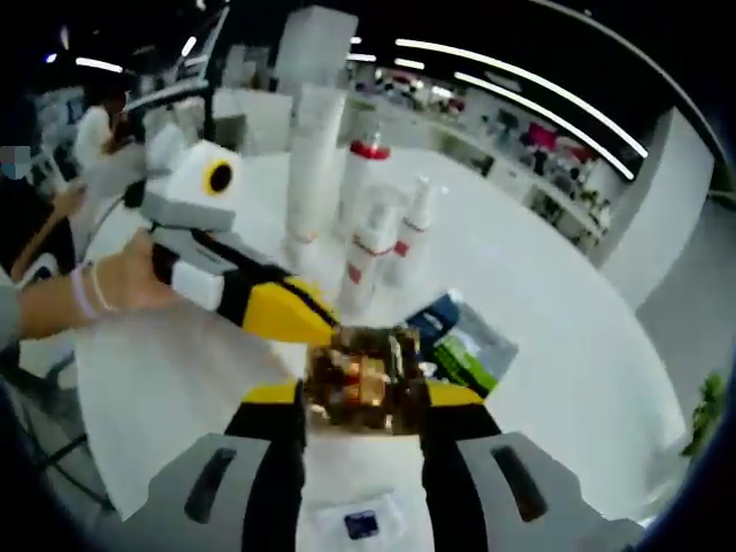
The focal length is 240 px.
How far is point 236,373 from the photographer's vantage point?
16.8cm

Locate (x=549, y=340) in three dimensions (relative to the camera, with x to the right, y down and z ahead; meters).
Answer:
(0.273, 0.095, 0.278)

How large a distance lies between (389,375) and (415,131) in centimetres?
272.7

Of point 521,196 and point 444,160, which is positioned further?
point 521,196

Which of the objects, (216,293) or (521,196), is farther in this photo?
(521,196)

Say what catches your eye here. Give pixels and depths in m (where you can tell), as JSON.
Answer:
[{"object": "tall white tube", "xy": [313, 150], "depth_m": 0.185}, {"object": "round white table", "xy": [552, 322], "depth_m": 0.309}, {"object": "red-topped bottle", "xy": [363, 190]}, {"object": "pump bottle", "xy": [368, 259], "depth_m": 0.189}, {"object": "small bottle", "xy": [411, 236], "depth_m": 0.235}]

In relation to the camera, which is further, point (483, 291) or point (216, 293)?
point (483, 291)

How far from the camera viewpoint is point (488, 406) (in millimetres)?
195

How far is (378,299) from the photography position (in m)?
0.26

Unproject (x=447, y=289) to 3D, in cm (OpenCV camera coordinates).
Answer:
(10.7, 1.6, 30.3)

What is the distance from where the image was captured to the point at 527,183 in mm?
1689

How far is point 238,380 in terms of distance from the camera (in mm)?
165

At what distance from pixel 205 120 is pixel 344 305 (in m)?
0.87

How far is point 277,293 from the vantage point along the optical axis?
0.392 feet

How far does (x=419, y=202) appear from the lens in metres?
0.22

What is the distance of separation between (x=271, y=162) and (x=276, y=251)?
310mm

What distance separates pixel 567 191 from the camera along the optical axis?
267.5 centimetres

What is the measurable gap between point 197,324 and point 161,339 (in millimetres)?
41
